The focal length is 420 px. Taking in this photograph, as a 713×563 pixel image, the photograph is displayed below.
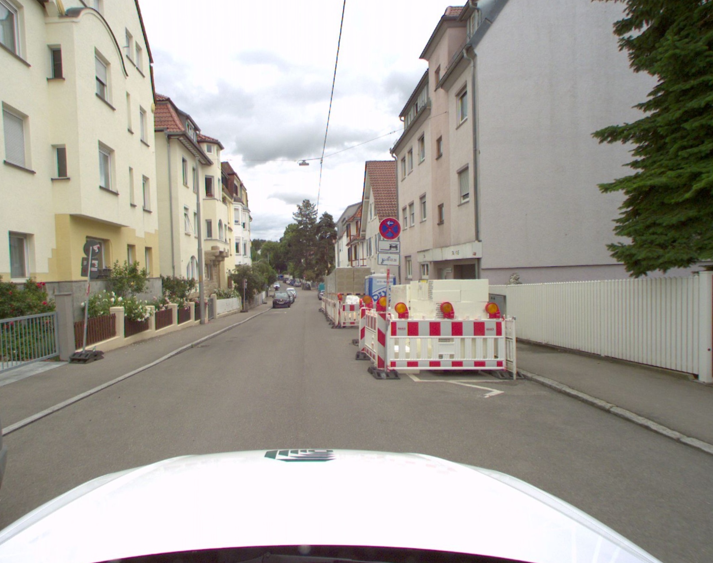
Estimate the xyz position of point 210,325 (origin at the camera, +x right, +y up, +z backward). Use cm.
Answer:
(-727, -217, -1975)

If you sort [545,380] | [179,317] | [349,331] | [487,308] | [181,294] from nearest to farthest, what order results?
1. [545,380]
2. [487,308]
3. [349,331]
4. [179,317]
5. [181,294]

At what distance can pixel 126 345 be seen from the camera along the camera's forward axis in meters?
11.9

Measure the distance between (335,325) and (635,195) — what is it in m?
11.6

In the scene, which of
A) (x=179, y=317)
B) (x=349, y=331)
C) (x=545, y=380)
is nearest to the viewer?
(x=545, y=380)

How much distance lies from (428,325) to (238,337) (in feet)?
30.0

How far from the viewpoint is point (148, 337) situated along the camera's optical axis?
45.2ft

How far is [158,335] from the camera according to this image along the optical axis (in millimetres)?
14762

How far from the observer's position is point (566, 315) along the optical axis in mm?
10496

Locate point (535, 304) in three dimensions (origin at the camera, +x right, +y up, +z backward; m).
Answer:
(4.55, -0.61, -11.80)

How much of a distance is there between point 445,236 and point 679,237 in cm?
1076

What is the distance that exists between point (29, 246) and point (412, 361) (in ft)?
37.9

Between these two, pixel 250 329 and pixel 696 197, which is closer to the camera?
pixel 696 197

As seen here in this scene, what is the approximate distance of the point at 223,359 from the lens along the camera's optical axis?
982 centimetres

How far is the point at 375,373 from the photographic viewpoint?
7631 mm

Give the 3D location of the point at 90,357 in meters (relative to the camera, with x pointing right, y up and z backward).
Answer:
(-6.20, -1.75, -8.92)

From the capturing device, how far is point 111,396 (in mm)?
6270

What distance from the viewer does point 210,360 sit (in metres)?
9.60

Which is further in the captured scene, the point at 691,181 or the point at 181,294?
the point at 181,294

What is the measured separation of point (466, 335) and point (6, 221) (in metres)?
12.0

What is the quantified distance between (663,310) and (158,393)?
335 inches

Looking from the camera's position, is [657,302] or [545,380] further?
[657,302]

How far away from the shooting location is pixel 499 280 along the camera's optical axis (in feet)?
48.7
